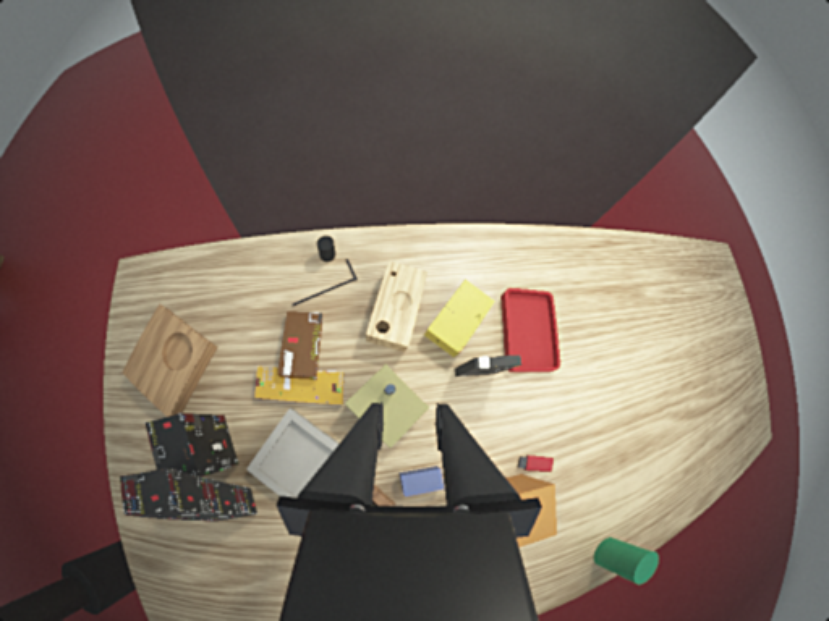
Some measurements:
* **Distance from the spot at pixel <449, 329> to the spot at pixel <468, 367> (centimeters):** 5
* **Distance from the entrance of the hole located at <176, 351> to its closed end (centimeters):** 1
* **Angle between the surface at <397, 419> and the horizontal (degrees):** 0
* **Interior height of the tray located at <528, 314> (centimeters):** 1
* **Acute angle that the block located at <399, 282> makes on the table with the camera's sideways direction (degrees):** 76
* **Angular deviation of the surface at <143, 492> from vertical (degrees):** 73
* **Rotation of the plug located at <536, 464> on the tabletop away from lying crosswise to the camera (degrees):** 12
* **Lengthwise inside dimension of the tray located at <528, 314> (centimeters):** 9
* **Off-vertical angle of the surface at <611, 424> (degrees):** 90
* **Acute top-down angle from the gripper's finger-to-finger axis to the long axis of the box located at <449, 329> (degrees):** 54
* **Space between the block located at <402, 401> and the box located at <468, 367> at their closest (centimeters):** 5
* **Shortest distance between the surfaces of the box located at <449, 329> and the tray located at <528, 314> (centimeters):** 2
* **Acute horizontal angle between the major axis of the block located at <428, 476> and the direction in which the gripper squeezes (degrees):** 9
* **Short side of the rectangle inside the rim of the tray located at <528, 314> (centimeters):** 6
